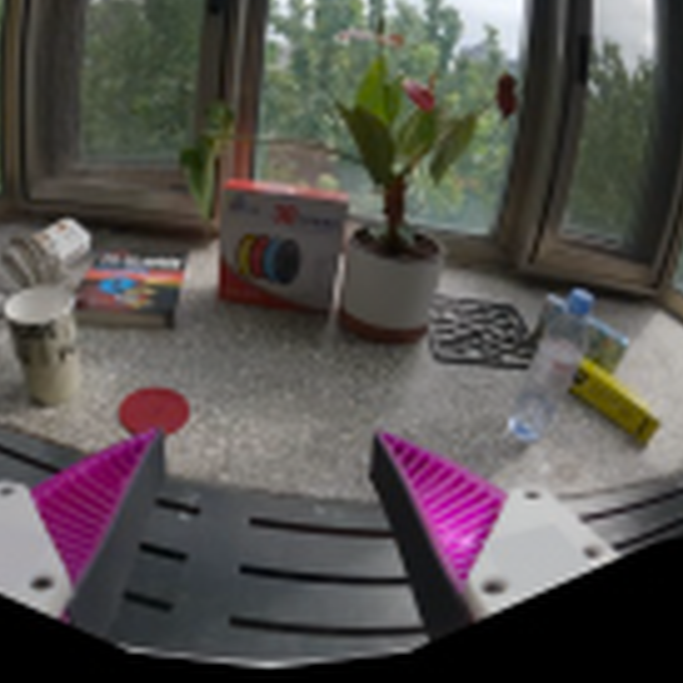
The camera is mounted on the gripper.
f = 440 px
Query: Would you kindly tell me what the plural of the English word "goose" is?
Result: The plural of "goose" is "geese".
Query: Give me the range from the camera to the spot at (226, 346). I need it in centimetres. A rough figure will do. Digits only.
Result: 65
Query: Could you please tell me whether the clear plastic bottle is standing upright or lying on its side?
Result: The clear plastic bottle is standing upright.
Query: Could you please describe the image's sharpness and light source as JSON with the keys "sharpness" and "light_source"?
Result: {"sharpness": "blurry", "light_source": "daylight from the windows"}
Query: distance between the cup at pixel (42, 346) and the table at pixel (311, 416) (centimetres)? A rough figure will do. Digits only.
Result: 34
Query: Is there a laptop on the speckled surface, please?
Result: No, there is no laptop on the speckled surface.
